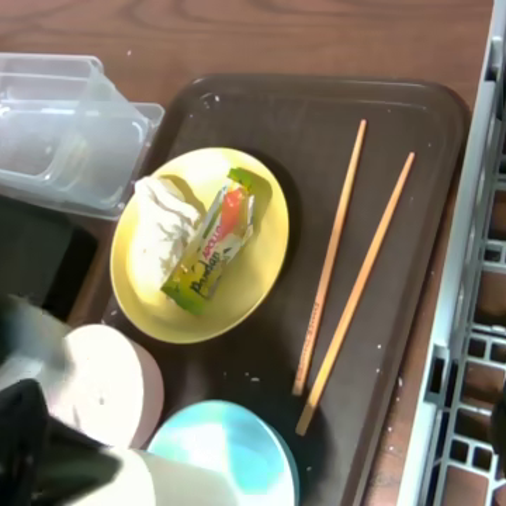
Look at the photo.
Estimate depth: the plate seen at column 197, row 170. Reply in plain English. -> The distance from the camera to the plate seen at column 197, row 170 is 44.7cm.
Please report the distance between the lens and the light-blue bowl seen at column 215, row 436. Reply in plain English. -> The camera sees the light-blue bowl at a depth of 32.9cm.
Along the gripper's own up/down axis, how far is the light-blue bowl from the gripper's pointing line? Reply in plain English. -> From the hand camera's perspective, the light-blue bowl is offset from the gripper centerline by 18.8cm down.
Determine if the light-blue bowl is positioned left of the end effector. Return a boolean. -> true
Estimate the distance from the fingertips to the snack wrapper. Reply in plain English. -> The separation between the fingertips and the snack wrapper measures 32.2cm.
sideways offset the plate seen at column 197, row 170 vs gripper
Reply in plain English. -> Compared with the fingertips, the plate seen at column 197, row 170 sits off to the side by 6.7cm to the left.
